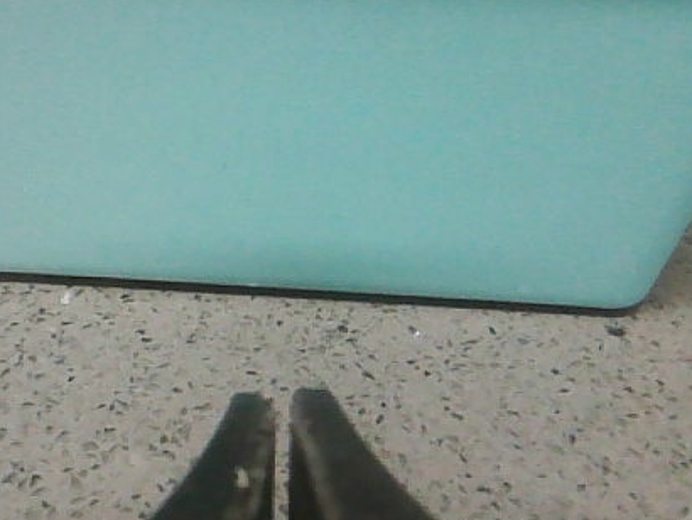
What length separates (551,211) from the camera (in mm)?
204

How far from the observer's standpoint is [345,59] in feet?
0.57

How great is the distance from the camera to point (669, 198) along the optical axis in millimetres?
202

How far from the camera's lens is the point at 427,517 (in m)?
0.08

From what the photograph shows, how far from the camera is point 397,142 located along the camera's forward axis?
0.19 meters

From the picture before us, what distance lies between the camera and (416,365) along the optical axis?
0.692ft

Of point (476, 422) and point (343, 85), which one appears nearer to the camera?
point (343, 85)

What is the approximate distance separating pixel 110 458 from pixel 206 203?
0.204ft

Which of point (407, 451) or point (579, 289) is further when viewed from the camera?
point (579, 289)

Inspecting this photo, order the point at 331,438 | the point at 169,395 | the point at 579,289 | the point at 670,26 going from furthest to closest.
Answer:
the point at 579,289, the point at 169,395, the point at 670,26, the point at 331,438

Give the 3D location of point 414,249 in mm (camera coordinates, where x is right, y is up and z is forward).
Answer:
(17, 3, 211)

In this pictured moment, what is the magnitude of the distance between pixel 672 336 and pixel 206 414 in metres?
0.13

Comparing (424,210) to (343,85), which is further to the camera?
(424,210)

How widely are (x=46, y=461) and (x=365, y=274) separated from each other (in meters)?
0.09

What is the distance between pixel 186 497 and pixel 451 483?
0.11 metres

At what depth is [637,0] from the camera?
0.17 m

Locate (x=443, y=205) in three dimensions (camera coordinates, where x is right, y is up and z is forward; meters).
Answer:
(0.023, 0.013, 0.201)

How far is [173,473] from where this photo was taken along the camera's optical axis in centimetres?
17.6

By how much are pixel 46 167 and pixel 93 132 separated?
16 mm

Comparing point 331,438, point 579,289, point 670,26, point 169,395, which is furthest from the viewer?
point 579,289

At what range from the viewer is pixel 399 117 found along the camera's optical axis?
183mm

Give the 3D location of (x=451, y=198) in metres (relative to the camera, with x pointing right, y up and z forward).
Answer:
(0.025, 0.015, 0.200)

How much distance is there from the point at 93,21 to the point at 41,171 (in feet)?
0.14
